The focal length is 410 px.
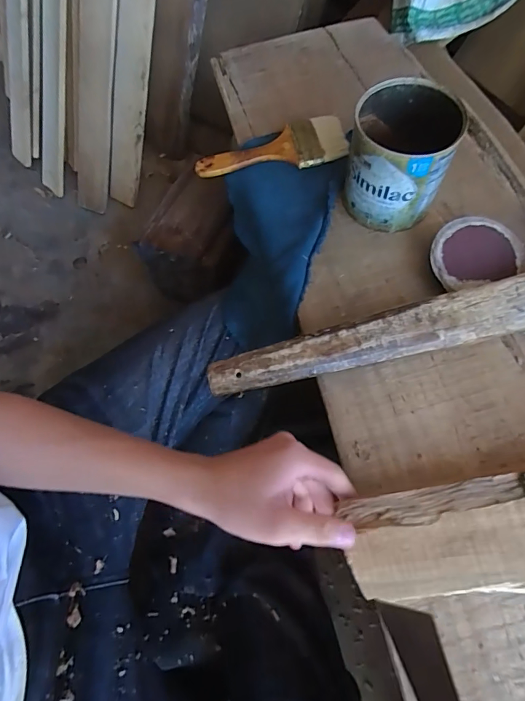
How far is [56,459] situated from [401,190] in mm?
398

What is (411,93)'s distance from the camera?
1.289ft

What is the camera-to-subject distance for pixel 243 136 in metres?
0.53

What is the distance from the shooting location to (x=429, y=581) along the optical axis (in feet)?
1.05

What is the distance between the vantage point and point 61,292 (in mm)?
831

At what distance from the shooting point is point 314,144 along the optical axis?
1.583ft

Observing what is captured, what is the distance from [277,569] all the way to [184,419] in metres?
0.23

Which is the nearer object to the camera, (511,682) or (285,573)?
(511,682)

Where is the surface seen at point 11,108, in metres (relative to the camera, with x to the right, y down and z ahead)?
(-0.651, -0.630, 1.005)

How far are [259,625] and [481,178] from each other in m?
0.58

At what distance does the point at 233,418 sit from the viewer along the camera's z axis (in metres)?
0.55

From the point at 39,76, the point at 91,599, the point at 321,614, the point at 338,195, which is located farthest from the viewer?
the point at 39,76

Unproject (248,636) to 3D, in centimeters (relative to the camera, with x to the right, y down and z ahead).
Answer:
(-1.7, 33.7, 53.1)

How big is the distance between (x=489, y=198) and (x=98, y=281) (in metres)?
0.70

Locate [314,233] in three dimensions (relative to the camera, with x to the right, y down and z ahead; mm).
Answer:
(56, -129, 442)

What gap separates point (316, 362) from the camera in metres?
0.37

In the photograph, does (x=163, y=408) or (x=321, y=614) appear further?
(x=321, y=614)

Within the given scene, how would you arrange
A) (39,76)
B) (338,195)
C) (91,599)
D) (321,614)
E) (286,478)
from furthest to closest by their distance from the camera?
1. (39,76)
2. (321,614)
3. (338,195)
4. (91,599)
5. (286,478)

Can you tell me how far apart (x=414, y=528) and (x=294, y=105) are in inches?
20.75

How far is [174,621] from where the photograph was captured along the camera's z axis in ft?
1.80

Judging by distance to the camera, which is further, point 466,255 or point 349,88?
point 349,88

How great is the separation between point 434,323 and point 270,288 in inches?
7.03

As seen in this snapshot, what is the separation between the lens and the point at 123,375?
492 millimetres
